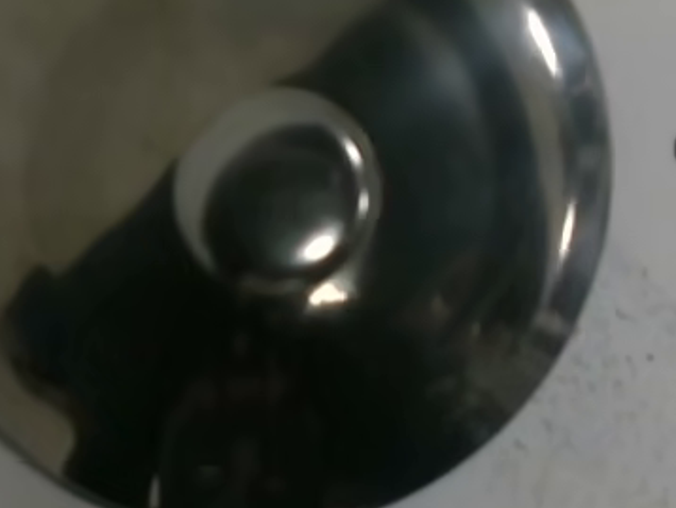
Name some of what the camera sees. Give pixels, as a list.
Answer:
- lid knob [282, 201]

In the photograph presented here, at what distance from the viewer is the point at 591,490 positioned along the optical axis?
21.8 centimetres

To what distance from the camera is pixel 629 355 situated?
218 millimetres

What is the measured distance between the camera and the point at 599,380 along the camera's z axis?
0.713ft

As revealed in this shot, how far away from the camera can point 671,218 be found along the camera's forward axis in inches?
8.51

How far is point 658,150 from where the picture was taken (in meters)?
0.215

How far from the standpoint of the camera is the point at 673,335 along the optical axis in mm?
218

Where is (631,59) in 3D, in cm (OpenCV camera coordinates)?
(5.2, -3.5, 21.3)

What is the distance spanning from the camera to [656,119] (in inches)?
8.45

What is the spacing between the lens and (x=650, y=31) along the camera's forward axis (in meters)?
0.213
